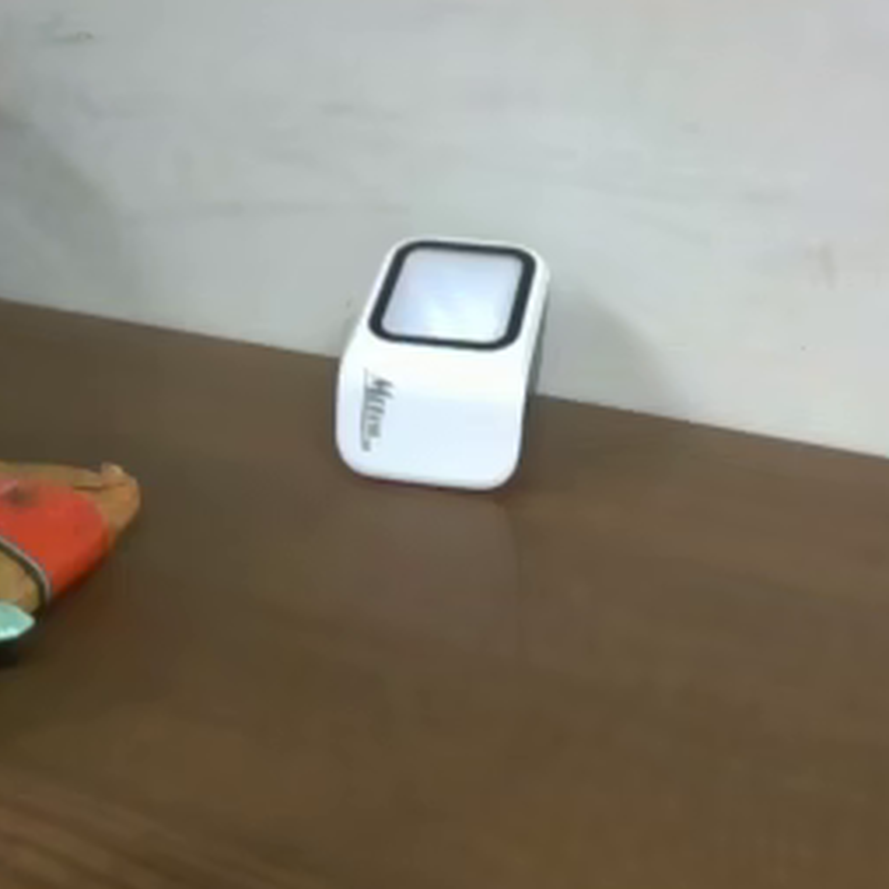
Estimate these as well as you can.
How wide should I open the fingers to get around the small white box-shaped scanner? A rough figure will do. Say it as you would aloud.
eighty-nine millimetres
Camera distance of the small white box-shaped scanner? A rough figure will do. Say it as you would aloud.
five hundred thirty-two millimetres
